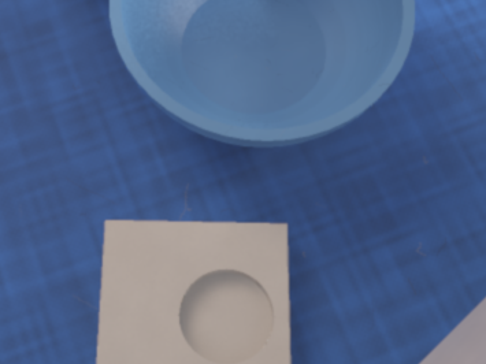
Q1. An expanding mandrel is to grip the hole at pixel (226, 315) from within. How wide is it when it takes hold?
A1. 3cm

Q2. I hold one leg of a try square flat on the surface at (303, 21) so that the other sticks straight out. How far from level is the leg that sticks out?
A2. 90 degrees

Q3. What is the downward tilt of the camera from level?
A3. 69 degrees

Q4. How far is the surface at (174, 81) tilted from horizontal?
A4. 44 degrees

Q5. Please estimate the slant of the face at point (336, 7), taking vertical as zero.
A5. 47 degrees

